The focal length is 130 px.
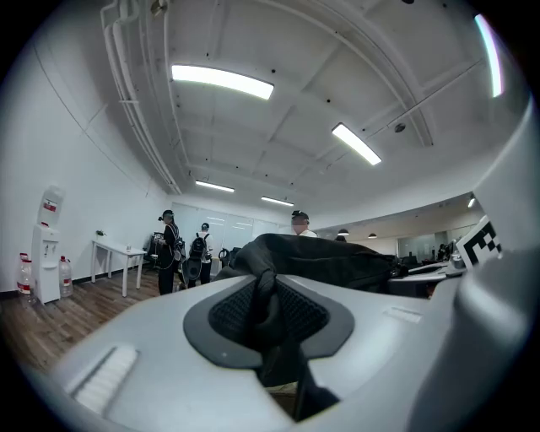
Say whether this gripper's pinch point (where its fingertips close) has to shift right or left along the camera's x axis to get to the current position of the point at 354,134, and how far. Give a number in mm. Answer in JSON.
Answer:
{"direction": "right", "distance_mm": 1301}

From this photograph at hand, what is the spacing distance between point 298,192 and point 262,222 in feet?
6.683

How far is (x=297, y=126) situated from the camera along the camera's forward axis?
252.9 cm

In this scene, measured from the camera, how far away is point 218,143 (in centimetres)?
327.9

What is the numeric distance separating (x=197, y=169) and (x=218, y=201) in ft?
5.043

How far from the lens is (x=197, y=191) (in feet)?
15.684

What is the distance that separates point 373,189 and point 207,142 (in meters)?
4.977

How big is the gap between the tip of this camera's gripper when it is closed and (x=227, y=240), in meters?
5.112

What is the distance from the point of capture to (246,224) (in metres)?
5.347

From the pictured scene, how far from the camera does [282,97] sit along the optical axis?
1879 mm

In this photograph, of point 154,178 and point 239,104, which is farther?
point 154,178

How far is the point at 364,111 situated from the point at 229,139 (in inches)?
127.80

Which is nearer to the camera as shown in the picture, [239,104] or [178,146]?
[239,104]

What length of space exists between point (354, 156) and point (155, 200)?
613.0cm

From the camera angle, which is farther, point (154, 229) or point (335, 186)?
point (335, 186)

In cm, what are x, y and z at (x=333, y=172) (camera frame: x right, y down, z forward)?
(226.6, -142.4, 394.6)

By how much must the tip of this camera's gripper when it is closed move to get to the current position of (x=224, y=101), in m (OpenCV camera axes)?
(-0.877, -2.364, 1.920)

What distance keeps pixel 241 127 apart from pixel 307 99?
1638 mm

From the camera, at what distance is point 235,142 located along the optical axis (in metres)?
3.204

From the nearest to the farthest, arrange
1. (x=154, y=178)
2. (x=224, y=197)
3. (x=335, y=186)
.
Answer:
(x=154, y=178) < (x=335, y=186) < (x=224, y=197)

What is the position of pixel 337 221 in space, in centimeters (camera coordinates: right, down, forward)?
(249.7, 26.1, 416.0)

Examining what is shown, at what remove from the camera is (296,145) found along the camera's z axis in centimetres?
310.9

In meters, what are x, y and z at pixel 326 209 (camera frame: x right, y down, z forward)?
(2.344, -0.179, 4.805)

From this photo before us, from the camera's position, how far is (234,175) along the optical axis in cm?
443.6

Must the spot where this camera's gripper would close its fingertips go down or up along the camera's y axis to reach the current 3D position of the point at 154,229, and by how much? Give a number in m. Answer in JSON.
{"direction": "down", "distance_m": 0.443}

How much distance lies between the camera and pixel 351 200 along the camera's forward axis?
12.276 feet

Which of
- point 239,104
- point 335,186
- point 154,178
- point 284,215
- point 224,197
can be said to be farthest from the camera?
point 284,215
